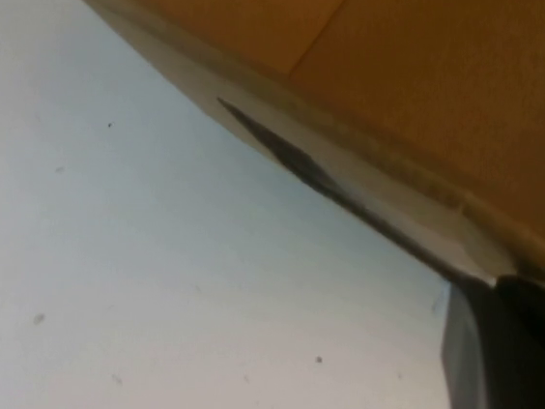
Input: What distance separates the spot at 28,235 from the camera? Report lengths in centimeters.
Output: 44.6 centimeters.
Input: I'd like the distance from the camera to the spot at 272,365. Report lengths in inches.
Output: 14.4 inches.
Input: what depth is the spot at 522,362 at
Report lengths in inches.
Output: 3.2 inches.
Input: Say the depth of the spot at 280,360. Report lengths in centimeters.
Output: 36.7 centimeters.
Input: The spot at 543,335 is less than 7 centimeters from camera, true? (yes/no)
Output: No.
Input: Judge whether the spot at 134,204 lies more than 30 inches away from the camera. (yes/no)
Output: No.
